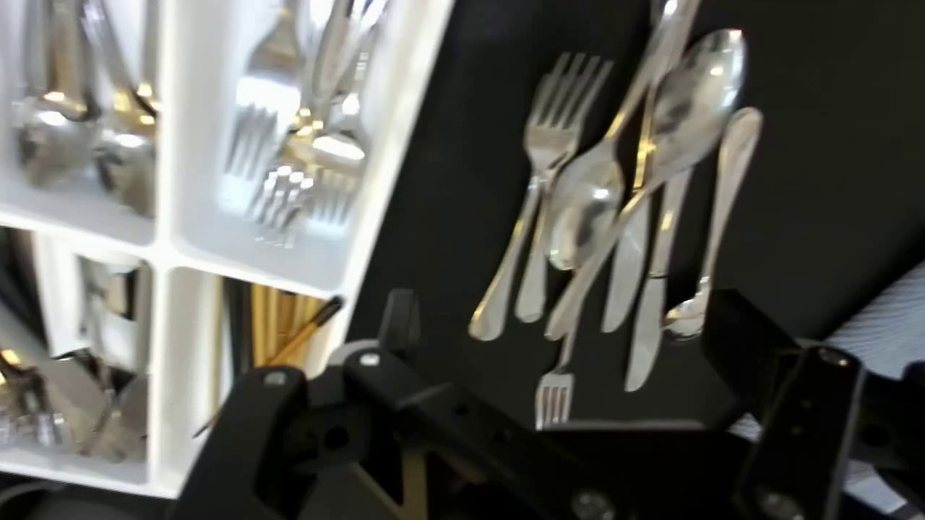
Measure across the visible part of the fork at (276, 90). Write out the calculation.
Physical size ≈ 3.0 cm
Opposite edges: (237, 85), (301, 94)
Size in the image = sqrt((301 - 237)^2 + (94 - 85)^2) = 65 px
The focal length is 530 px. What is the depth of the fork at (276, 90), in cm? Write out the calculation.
Distance = focal length * physical size / size in the image = 530 * 3.0 / 65 = 24.5 cm
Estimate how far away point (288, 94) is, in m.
0.254
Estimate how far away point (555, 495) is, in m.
0.070
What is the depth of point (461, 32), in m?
0.248
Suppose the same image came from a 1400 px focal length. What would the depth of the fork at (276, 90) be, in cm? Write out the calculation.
Distance = focal length * physical size / size in the image = 1400 * 3.0 / 65 = 64.6 cm
